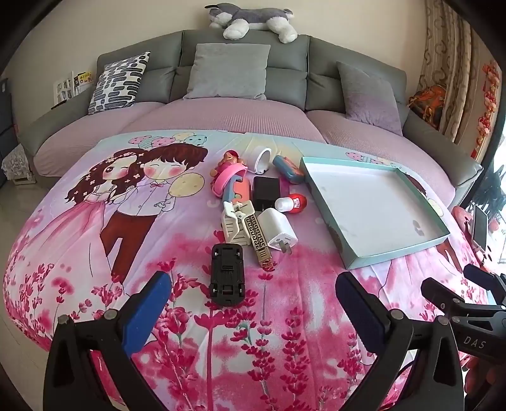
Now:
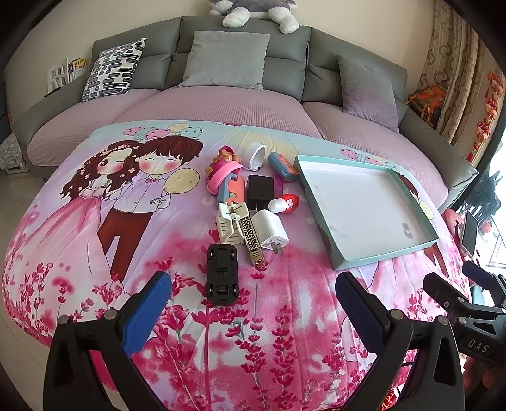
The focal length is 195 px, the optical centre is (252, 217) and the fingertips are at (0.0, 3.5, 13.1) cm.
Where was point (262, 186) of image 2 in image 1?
[268, 187]
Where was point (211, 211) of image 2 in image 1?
[216, 213]
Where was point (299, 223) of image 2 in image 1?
[307, 223]
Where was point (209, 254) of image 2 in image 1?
[213, 253]
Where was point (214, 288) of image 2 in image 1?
[218, 288]
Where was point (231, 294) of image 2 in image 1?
[237, 295]
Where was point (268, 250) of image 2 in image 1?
[276, 250]
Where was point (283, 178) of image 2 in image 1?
[289, 180]
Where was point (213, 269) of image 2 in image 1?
[218, 269]
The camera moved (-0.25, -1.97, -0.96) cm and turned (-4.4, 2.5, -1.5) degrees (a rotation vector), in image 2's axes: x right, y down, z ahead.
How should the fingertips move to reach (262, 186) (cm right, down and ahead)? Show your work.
In image 1: (268, 187)
Lens distortion: small
With the camera's turn undone = (268, 187) rotated by (4.4, -2.5, 1.5) degrees = (261, 172)
Shift in y = 172 - 186 = -14 px
Pixels from centre = 172 - 217 = -45 px
Depth = (focal length * move down - pixels from centre * move ahead) / shift = (195 * (-1.97) - (-45) * (-0.96)) / (-14) = (-384.15 - 43.2) / (-14) = -427.35 / (-14) = 30.5 cm
Right of the camera ~ 1.7 cm
Down from the camera ~ -5.0 cm
From the fingertips = (right, down, depth) - fingertips = (1.7, -5.0, 30.5) - (0.0, 3.5, 13.1) = (1.7, -8.5, 17.4) cm
Would the fingertips close on that exact spot? no
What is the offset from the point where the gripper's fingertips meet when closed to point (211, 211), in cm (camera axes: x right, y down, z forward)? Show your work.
In image 1: (216, 213)
Lens distortion: small
With the camera's turn undone = (216, 213) rotated by (4.4, -2.5, 1.5) degrees = (207, 197)
Shift in y = 197 - 211 = -14 px
Pixels from centre = 197 - 217 = -20 px
Depth = (focal length * move down - pixels from centre * move ahead) / shift = (195 * (-1.97) - (-20) * (-0.96)) / (-14) = (-384.15 - 19.2) / (-14) = -403.35 / (-14) = 28.8 cm
Right of the camera = (x - centre x) * depth / focal length = (211 - 252) * 28.8 / 195 = -6.1 cm
Down from the camera = (y - centre y) * depth / focal length = (211 - 217) * 28.8 / 195 = -0.9 cm
From the fingertips = (right, down, depth) - fingertips = (-6.1, -0.9, 28.8) - (0.0, 3.5, 13.1) = (-6.1, -4.4, 15.7) cm
Would the fingertips close on that exact spot? no
